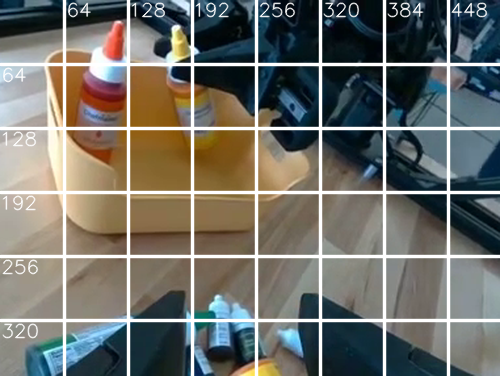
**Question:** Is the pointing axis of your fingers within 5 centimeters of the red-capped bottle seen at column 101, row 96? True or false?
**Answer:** False.

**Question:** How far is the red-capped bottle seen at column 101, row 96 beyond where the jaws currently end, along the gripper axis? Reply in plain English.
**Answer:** Looks like 24.4 centimeters.

